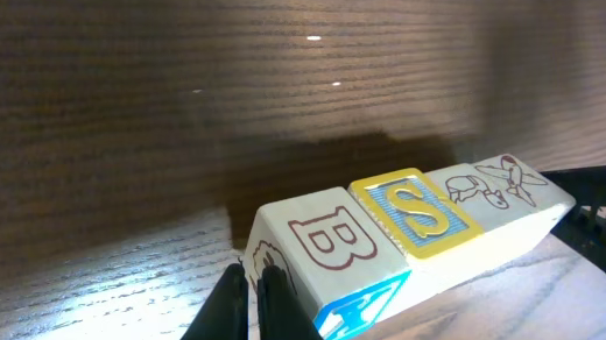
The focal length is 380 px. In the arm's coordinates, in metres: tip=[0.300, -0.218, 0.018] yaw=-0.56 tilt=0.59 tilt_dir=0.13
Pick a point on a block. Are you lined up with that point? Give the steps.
Block: at (317, 238)
Going straight down, the gripper lands at: (211, 250)
Error right in the image ≈ 0.016 m
Error up in the image ≈ 0.011 m
Image right, in the arm's axes = (cos(yaw), sin(yaw)) = (cos(-0.56), sin(-0.56)) = (0.847, -0.531)
Image up, in the arm's axes = (-sin(yaw), cos(yaw)) = (0.531, 0.847)
Move = error right · image right + error up · image up = 0.016 · (0.847, -0.531) + 0.011 · (0.531, 0.847) = (0.019, 0.001) m
New position = tip + move = (0.300, -0.218) + (0.019, 0.001) = (0.319, -0.217) m
Distance to move = √(0.019² + 0.001²) = 0.019 m
Lined up (within 0.02 m)? 0.019 < 0.02, so yes
